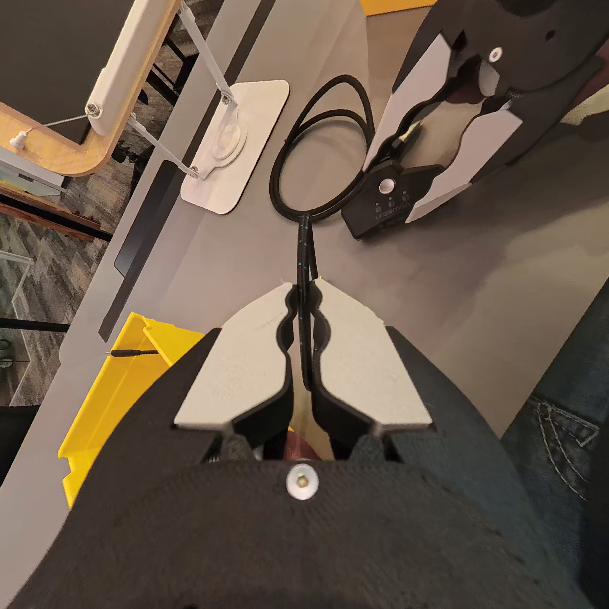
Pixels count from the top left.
depth from camera for the spot at pixel x=248, y=109
Roughly is fine.
Answer:
About 42 centimetres from the camera.
depth from camera for the spot at pixel x=386, y=497
Roughly is fine.
Answer:
About 5 centimetres from the camera.
depth from camera for the spot at pixel x=22, y=245
Roughly is fine.
Answer:
About 349 centimetres from the camera.
depth from camera for the spot at pixel x=43, y=522
Roughly is fine.
Answer:
About 51 centimetres from the camera.
depth from camera for the spot at pixel x=15, y=415
Roughly is fine.
Answer:
About 76 centimetres from the camera.
depth from camera for the spot at pixel x=537, y=458
Roughly is fine.
Answer:
About 19 centimetres from the camera.
